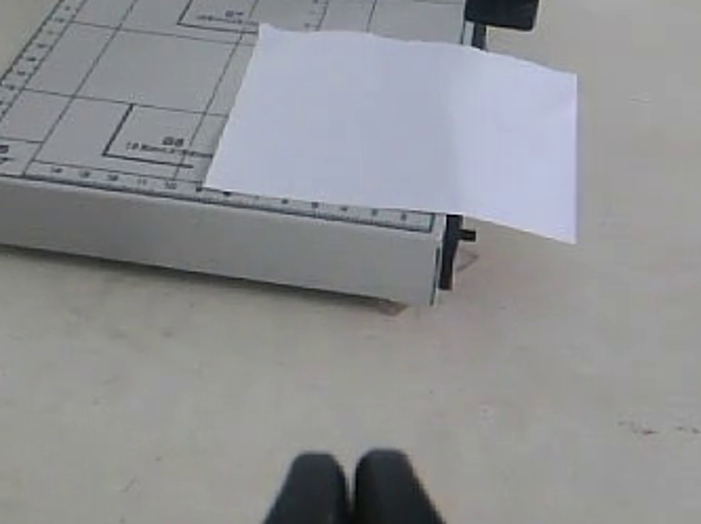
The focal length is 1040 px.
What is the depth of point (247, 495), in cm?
30.9
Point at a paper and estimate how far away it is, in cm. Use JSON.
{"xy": [346, 118], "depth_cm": 38.5}
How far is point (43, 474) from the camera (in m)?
0.31
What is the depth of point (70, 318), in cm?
35.9
